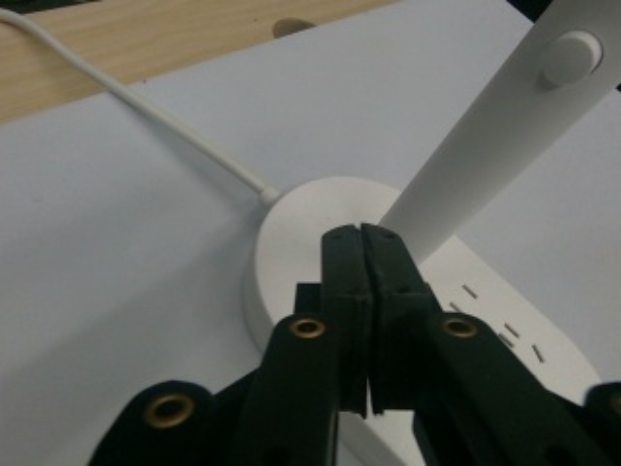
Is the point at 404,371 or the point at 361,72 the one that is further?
the point at 361,72

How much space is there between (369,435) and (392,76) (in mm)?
248

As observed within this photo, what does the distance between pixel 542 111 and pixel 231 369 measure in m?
0.139

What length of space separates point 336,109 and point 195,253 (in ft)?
0.449

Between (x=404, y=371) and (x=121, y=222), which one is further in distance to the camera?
(x=121, y=222)

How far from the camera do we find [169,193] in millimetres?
202

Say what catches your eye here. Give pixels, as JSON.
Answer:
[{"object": "white cord", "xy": [162, 117]}]

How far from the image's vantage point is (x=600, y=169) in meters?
0.326

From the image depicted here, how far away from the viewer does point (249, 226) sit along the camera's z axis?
0.206 metres

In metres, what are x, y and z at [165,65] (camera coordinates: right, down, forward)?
(-0.094, -0.109, 0.273)

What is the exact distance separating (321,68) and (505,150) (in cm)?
20.9

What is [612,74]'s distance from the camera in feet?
0.271

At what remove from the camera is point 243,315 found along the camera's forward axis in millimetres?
182

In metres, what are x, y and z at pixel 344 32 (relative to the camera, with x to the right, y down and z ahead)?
(0.026, -0.153, 0.317)

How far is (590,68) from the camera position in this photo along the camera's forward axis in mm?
80

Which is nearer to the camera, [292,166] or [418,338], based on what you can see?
[418,338]

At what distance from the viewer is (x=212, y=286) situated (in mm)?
184

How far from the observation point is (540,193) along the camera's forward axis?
0.943 feet
